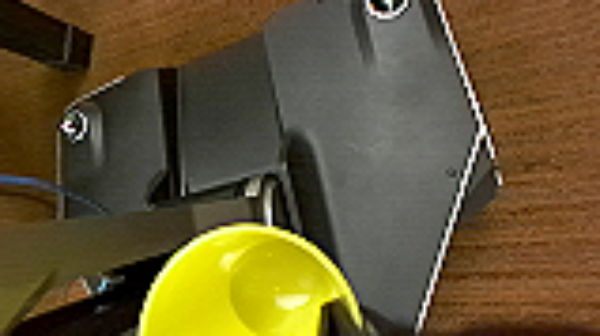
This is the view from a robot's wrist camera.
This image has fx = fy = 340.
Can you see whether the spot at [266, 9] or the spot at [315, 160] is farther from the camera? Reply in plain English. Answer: Of the spot at [266, 9] and the spot at [315, 160], the more remote from the camera is the spot at [266, 9].
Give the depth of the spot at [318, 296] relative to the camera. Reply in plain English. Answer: The estimated depth of the spot at [318, 296] from the camera is 15.2 cm.
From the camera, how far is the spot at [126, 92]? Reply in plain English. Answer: The depth at the spot at [126, 92] is 57.9 cm.
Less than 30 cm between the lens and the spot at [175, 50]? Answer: nope
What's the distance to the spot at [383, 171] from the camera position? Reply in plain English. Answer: The distance between the camera and the spot at [383, 171] comes out to 40.6 cm.
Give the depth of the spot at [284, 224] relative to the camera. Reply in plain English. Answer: The spot at [284, 224] sits 38.0 cm from the camera.
